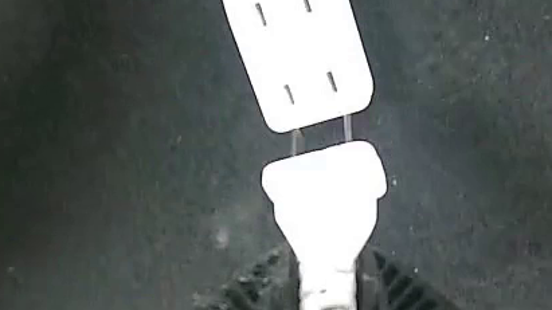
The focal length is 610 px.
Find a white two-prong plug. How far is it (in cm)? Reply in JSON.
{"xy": [324, 189], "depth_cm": 12.2}
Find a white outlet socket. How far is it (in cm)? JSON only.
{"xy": [290, 27], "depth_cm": 15.1}
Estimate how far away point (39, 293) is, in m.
0.214
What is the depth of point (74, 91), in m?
0.183
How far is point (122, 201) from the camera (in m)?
0.197
